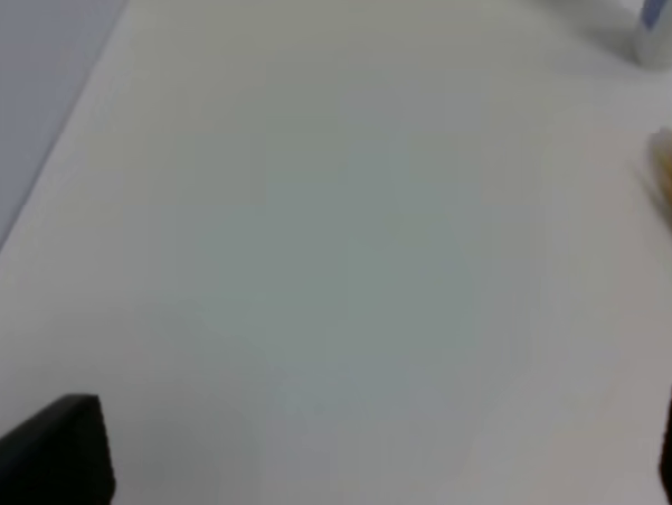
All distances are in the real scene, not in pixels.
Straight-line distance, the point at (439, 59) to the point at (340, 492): 363 millimeters.
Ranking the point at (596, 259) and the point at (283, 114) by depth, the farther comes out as the point at (283, 114).
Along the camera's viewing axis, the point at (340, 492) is 382 millimeters out.
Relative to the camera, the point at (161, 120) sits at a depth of 559 millimeters.
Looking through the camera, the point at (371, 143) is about 529 millimeters away.
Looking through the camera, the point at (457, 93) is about 550 millimeters away.
